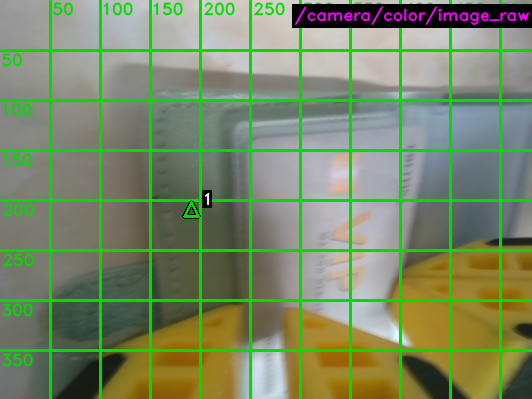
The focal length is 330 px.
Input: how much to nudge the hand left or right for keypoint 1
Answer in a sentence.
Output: I'd say 0.7 inches left.
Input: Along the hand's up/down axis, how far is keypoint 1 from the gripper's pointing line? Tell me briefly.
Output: 1.5 inches up in the wrist view.
